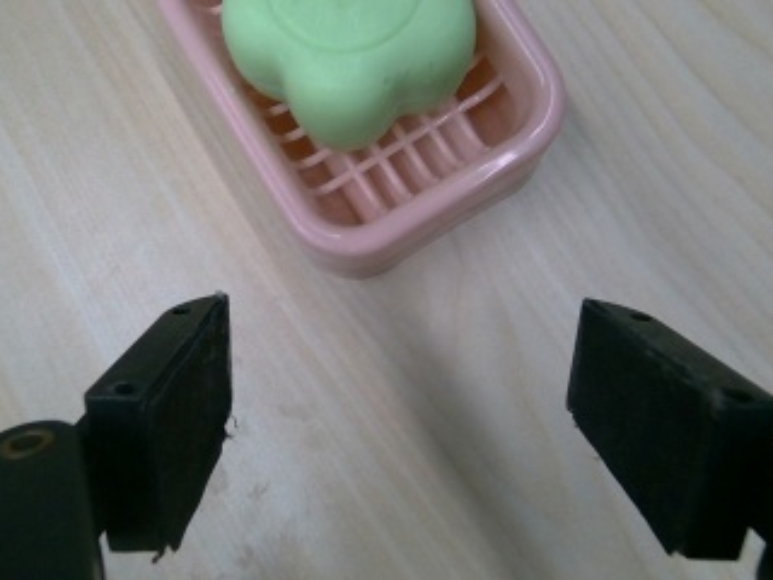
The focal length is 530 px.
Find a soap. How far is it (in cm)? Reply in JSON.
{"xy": [351, 56], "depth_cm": 12.3}
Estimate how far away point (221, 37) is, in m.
0.152
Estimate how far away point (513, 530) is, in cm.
15.9
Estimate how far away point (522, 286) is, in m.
0.167
